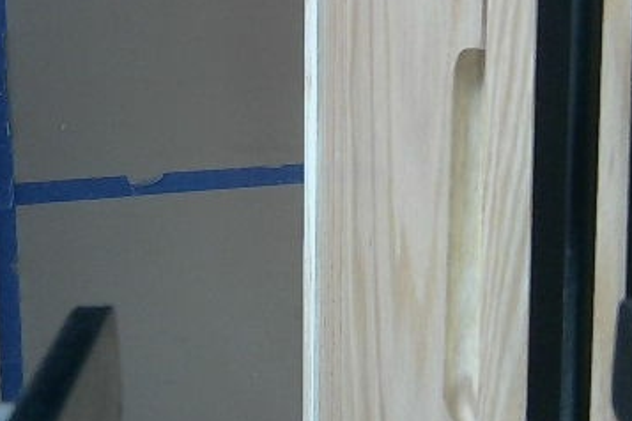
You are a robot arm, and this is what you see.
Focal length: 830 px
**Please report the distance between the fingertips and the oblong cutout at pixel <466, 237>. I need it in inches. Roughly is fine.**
4 inches.

